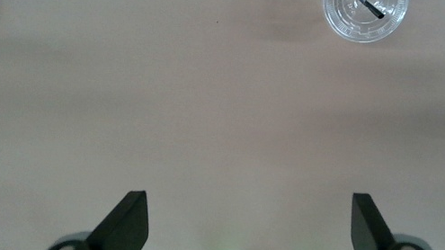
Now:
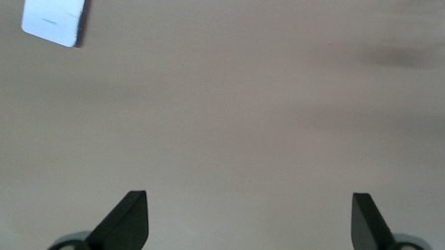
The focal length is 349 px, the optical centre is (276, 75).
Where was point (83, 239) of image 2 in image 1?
on the gripper
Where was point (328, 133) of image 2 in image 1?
[224, 105]
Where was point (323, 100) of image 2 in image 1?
[216, 74]
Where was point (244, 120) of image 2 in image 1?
[146, 96]
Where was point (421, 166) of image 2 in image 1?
[311, 133]
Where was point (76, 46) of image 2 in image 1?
out of view
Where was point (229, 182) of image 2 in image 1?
[138, 154]
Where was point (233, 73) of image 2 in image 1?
[132, 51]
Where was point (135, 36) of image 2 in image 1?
[38, 19]
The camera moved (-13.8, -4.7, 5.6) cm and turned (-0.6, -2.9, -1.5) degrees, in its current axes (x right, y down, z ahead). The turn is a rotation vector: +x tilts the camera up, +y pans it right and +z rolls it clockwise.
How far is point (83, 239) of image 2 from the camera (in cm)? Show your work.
Same point in image 1: it moves with the camera, so can't triangulate
Depth ≈ 11.3 cm
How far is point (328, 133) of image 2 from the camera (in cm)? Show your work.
Same point in image 1: (224, 105)
Lens distortion: small
Without the rotation = (224, 105) rotated by (0.6, 2.9, 1.5) degrees = (241, 100)
Shift in x = 241 - 328 = -87 px
Pixels from centre = 241 - 276 = -35 px
Depth = (focal length × move right - pixels from centre × move ahead) / shift = (349 × (-13.8) - (-35) × 5.6) / (-87) = (-4816.2 - (-196)) / (-87) = -4620.2 / (-87) = 53.1 cm
